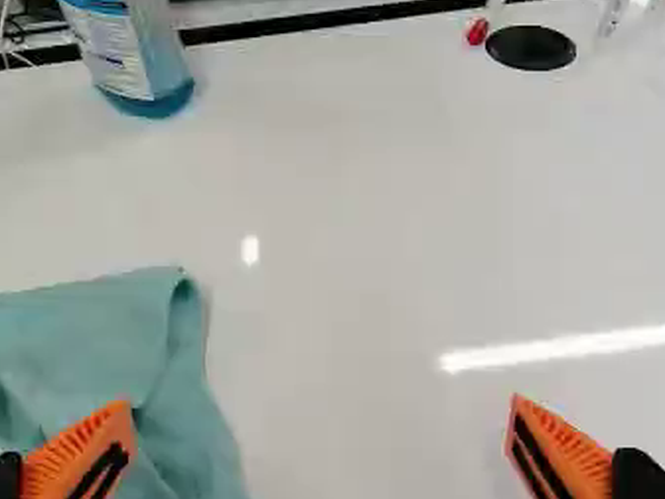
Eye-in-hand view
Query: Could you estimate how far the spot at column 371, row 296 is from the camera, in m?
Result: approximately 0.320 m
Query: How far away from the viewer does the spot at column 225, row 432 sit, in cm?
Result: approximately 25.6 cm
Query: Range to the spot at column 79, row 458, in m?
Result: approximately 0.133 m
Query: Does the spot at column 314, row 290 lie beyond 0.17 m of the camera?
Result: yes
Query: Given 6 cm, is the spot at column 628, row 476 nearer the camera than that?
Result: no
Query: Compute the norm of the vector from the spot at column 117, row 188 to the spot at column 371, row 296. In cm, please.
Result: approximately 23.7 cm
